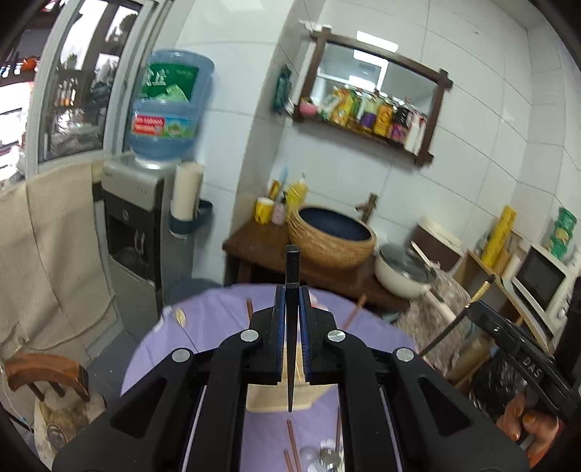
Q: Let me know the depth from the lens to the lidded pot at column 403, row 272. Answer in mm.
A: 741 mm.
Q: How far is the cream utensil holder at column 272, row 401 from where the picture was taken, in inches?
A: 11.9 in.
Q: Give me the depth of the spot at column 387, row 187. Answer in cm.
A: 107.5 cm.
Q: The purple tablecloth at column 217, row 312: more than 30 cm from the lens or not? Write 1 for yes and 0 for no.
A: 1
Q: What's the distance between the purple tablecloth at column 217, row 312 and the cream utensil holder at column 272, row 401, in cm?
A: 27.7 cm.
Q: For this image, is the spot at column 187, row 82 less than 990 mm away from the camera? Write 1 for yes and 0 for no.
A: 1
